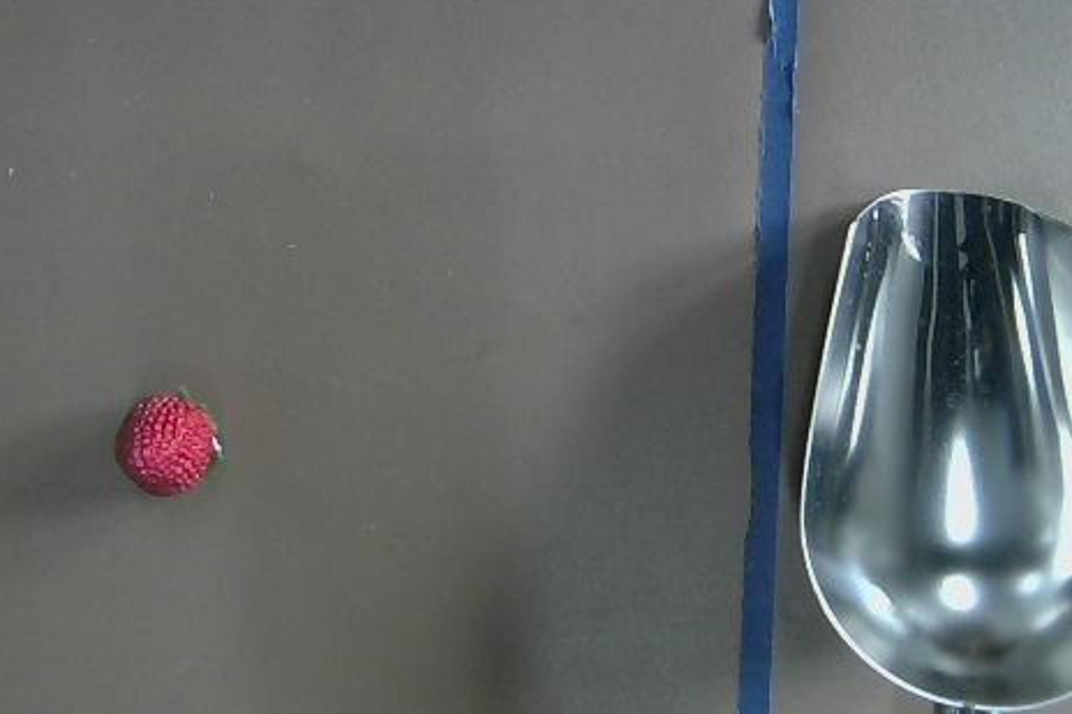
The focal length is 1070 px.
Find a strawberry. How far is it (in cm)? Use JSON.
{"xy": [167, 437], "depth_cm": 33.8}
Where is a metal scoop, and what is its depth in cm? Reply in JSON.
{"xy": [978, 514], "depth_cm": 31.4}
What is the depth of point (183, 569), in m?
0.364
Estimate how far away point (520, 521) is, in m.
0.353
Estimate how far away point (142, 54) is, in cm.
36.1
